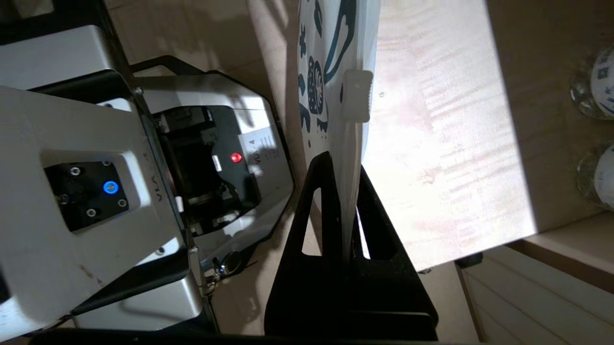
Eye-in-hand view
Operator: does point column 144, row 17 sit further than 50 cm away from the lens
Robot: Yep.
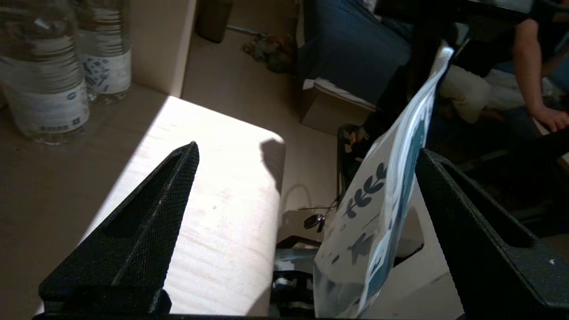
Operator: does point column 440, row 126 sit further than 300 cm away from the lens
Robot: Nope.
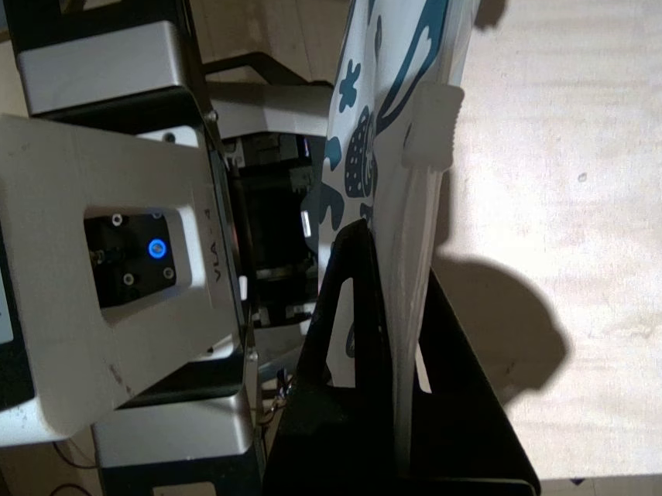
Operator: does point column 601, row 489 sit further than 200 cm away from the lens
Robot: Nope.
